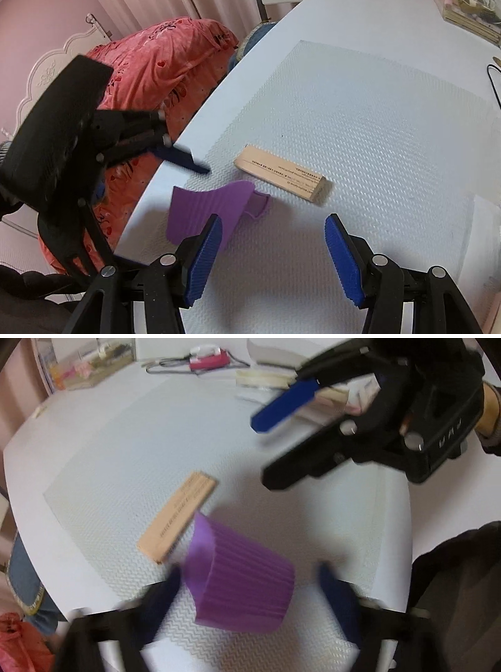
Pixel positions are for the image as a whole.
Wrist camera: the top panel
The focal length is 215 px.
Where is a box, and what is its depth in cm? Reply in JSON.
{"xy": [283, 178], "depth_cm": 19.6}
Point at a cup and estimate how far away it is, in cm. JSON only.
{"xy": [212, 207], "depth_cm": 17.3}
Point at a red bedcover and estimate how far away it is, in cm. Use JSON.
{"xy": [160, 62], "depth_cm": 92.2}
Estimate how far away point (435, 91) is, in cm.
21.8
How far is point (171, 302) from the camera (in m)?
0.05
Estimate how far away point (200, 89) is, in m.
1.23
